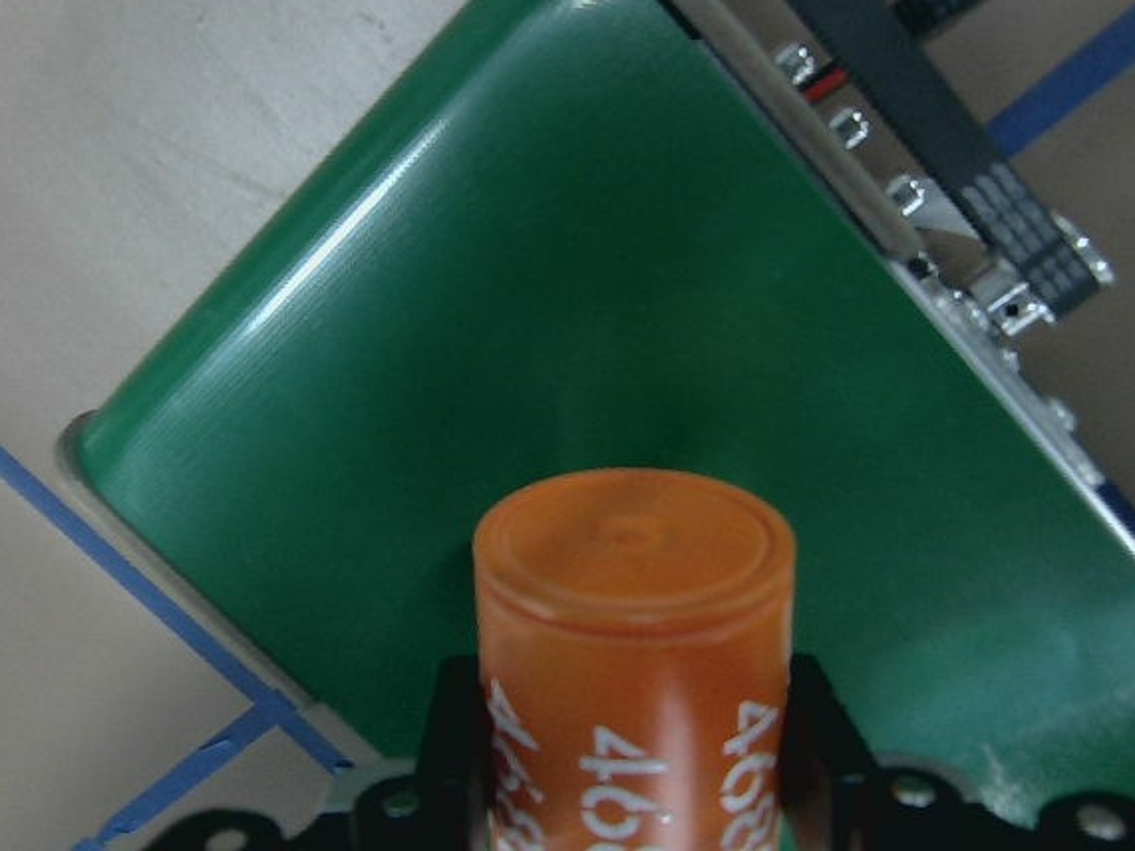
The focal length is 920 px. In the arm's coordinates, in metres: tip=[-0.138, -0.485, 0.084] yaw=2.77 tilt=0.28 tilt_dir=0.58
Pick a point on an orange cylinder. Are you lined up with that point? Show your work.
Orange cylinder: pixel (635, 587)
Going straight down, the gripper lands at: (637, 623)
Offset right in the image: about 0.003 m
Offset up in the image: about 0.041 m
Image right, in the arm's axes = (cos(yaw), sin(yaw)) = (cos(2.77), sin(2.77)) = (-0.932, 0.363)
Image up, in the arm's axes = (-sin(yaw), cos(yaw)) = (-0.363, -0.932)
Move = offset right * image right + offset up * image up = 0.003 * (-0.932, 0.363) + 0.041 * (-0.363, -0.932) = (-0.018, -0.037) m
New position = tip + move = (-0.138, -0.485) + (-0.018, -0.037) = (-0.156, -0.522) m
Length of the move = sqrt((-0.018)^2 + (-0.037)^2) = 0.041 m
Lined up (within 0.02 m)? 0.041 >= 0.02, so no
